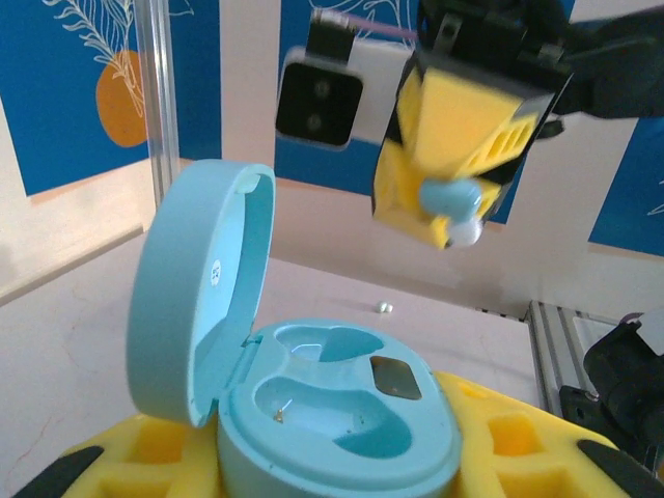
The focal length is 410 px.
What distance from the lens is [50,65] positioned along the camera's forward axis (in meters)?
0.566

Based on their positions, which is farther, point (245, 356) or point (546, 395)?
point (546, 395)

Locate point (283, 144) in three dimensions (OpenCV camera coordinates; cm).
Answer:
(-8.8, -18.6, 73.4)

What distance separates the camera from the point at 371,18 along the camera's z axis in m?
0.608

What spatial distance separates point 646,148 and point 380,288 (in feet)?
1.415

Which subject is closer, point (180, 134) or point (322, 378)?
point (322, 378)

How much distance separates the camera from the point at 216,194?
0.055 meters

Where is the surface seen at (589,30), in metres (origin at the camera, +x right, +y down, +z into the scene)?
(0.150, -0.127, 0.235)

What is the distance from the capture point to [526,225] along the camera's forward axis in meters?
0.655

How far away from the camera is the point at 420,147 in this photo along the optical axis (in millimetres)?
135

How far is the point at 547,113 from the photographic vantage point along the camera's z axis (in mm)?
164

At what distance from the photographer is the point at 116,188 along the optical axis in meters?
0.732

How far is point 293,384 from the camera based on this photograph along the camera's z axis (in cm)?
7.1

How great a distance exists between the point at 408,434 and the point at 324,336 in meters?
0.037

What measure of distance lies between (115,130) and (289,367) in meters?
0.760

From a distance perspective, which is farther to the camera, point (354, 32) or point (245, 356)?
point (354, 32)

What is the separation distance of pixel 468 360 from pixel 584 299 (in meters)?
0.276
